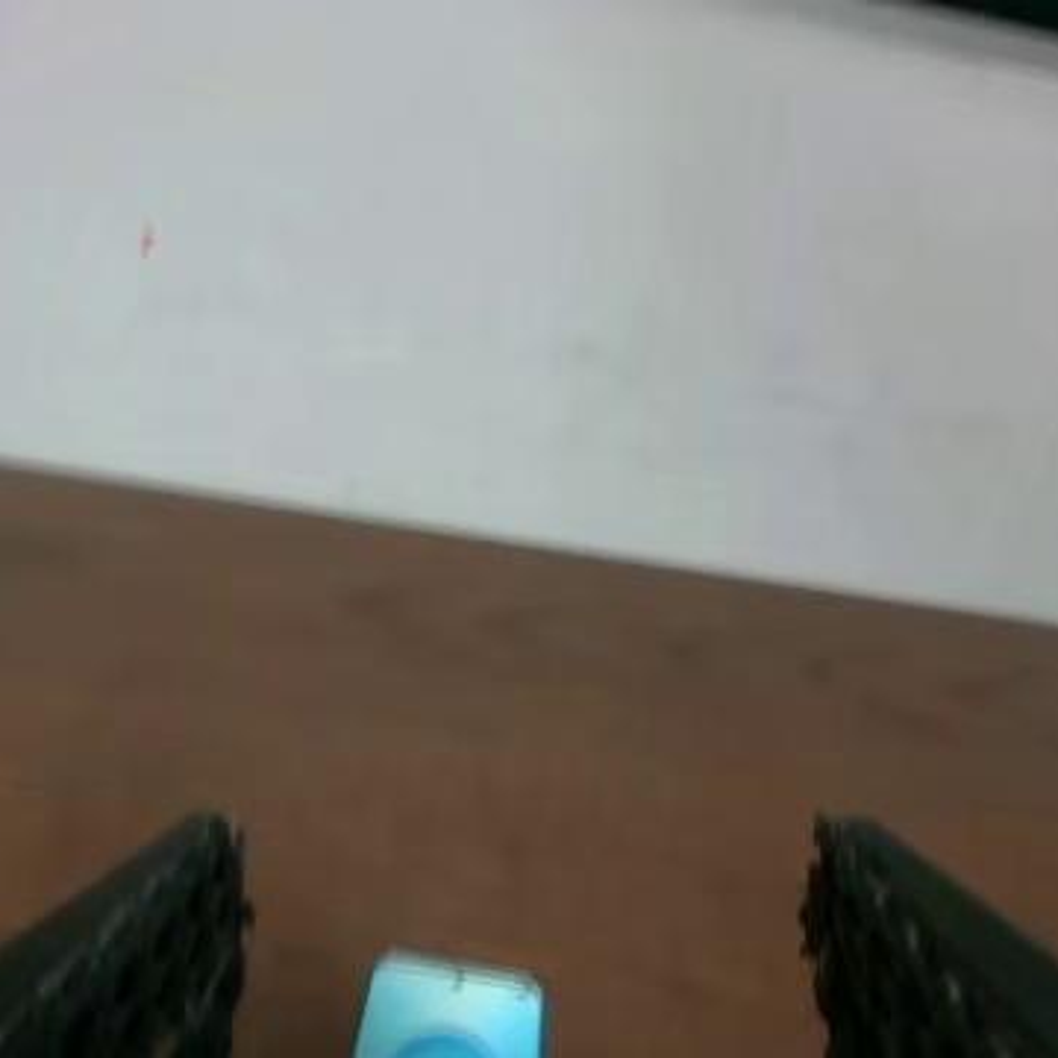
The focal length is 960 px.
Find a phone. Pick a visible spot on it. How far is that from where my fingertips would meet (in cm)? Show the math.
Where the fingertips would meet: at (512, 868), depth: about 9.5 cm
Phone: at (445, 1009), depth: about 34.9 cm
Ahead = object depth - fingertip depth = 34.9 - 9.5 = 25.4 cm
Right of the fingertips: about -2.7 cm
Down from the fingertips: about 14.2 cm
Distance = sqrt(ahead^2 + right^2 + down^2) = sqrt(25.4^2 + (-2.7)^2 + 14.2^2) = 29.2 cm
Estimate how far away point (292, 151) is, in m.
0.558
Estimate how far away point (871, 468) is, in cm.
66.6
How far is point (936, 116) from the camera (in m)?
0.561
